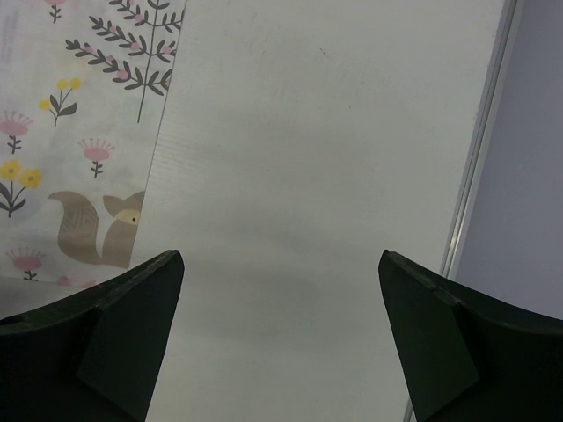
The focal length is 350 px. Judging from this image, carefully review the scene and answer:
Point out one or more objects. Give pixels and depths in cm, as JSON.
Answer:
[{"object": "placemat", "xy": [79, 131], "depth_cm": 25.6}]

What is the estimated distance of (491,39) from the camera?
354 mm

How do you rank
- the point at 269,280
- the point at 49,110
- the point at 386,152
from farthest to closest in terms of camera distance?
the point at 386,152
the point at 269,280
the point at 49,110

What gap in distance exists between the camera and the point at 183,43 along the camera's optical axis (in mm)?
272

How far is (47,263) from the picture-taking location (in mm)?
255

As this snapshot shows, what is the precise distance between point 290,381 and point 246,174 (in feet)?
0.636

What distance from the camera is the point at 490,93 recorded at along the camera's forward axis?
36.7 cm

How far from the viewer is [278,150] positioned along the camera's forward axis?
0.300 m

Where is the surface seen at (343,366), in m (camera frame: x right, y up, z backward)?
(0.063, -0.151, -0.332)

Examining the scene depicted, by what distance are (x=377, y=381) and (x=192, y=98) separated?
1.044 feet

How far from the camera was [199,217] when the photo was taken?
0.285 meters

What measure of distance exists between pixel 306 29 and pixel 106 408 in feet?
0.999

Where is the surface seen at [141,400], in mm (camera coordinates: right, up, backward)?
(-43, -60, -107)

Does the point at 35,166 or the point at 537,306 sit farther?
the point at 537,306

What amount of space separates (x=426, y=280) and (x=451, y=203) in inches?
11.22

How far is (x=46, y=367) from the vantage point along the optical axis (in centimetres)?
6.5

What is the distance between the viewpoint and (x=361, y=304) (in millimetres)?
333

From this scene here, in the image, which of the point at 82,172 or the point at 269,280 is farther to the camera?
the point at 269,280
